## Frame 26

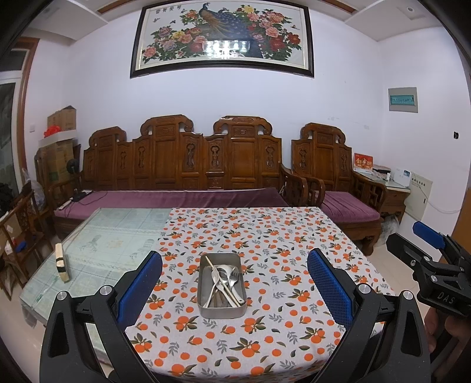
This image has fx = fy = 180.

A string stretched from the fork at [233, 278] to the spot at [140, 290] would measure 0.462 meters.
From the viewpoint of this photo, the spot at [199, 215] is 0.903 meters away.
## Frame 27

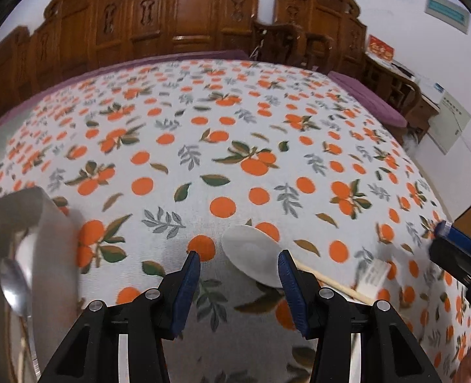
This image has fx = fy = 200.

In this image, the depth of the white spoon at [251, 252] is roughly 0.139 meters.
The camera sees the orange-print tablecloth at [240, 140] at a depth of 0.225 meters.
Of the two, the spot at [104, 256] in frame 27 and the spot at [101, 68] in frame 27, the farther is the spot at [101, 68] in frame 27.
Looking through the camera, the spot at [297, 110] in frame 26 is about 1.490 meters away.
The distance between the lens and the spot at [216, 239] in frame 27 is 0.148 meters.
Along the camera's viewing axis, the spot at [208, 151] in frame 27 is 0.208 meters out.
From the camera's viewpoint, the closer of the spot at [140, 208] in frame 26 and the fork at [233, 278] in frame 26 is the fork at [233, 278] in frame 26.
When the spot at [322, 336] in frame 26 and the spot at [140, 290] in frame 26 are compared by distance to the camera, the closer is the spot at [140, 290] in frame 26.
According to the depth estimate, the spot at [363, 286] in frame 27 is 0.124 meters from the camera.
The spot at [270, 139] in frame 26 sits 1.546 meters from the camera.
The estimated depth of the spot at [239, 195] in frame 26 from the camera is 1.439 meters.
